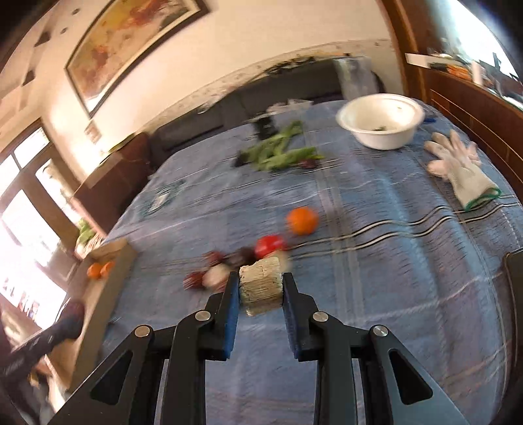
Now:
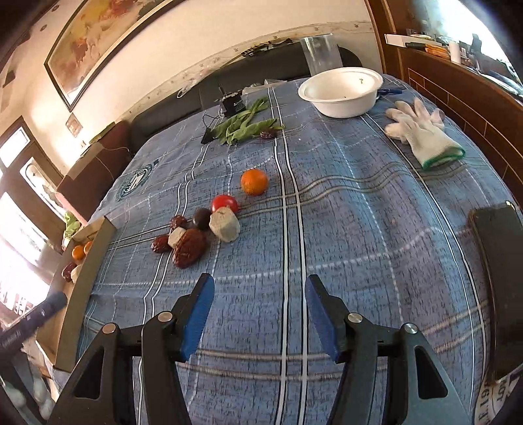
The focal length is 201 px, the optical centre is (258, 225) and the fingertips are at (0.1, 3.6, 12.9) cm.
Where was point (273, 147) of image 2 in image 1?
[316, 180]
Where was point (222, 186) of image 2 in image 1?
[263, 220]
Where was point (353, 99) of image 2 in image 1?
[396, 132]
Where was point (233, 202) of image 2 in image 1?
[281, 243]
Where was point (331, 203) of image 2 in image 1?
[386, 250]
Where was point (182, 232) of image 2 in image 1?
[223, 273]
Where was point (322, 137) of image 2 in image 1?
[367, 173]
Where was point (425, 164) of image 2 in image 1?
[466, 206]
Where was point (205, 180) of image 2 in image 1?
[242, 212]
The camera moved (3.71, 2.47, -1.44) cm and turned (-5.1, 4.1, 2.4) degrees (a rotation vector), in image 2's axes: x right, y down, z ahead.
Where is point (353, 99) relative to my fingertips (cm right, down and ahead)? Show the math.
Same point in image 1: (396, 132)
Lens distortion: too large to triangulate
Estimated depth ≈ 21.7 cm
Right of the camera ≈ 13.2 cm
Down from the camera ≈ -17.6 cm
From the fingertips = (right, down, depth) − fingertips = (13.2, -17.6, 21.7) − (0.1, 3.6, 12.9) = (13.1, -21.2, 8.8) cm
Between the fingers? no
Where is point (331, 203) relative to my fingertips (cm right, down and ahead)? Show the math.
Same point in image 1: (386, 250)
Lens distortion: too large to triangulate
Estimated depth ≈ 18.2 cm
Right of the camera ≈ 7.0 cm
Down from the camera ≈ -2.1 cm
From the fingertips = (right, down, depth) − fingertips = (7.0, -2.1, 18.2) − (0.1, 3.6, 12.9) = (6.9, -5.7, 5.3) cm
Between the fingers? no
